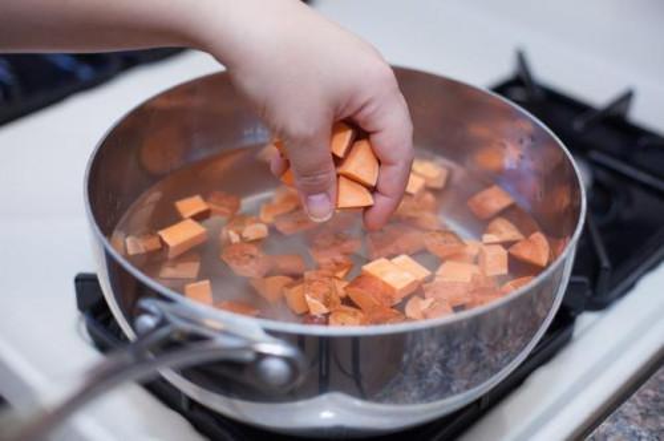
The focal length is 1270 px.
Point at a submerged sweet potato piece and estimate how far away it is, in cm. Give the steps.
Pixel: (246, 259)
Edge pixels: (222, 251), (270, 268)
Apparent span = √((270 − 222)² + (268 − 251)²) = 51 px
Physical span ≈ 2.7 cm
Distance from the camera = focal length × physical span / apparent span = 1270 × 2.7 / 51 = 67.2 cm
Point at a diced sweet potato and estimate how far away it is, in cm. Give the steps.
Pixel: (392, 276)
Edge pixels: (367, 263), (416, 288)
Apparent span = √((416 − 367)² + (288 − 263)²) = 55 px
Physical span ≈ 2.8 cm
Distance from the camera = focal length × physical span / apparent span = 1270 × 2.8 / 55 = 64.7 cm
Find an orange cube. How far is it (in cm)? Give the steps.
Pixel: (489, 202)
Edge pixels: (469, 207), (509, 195)
Apparent span = √((509 − 469)² + (207 − 195)²) = 42 px
Physical span ≈ 2.4 cm
Distance from the camera = focal length × physical span / apparent span = 1270 × 2.4 / 42 = 72.6 cm
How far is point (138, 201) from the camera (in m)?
0.710
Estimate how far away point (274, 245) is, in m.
0.708
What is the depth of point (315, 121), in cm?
59.0
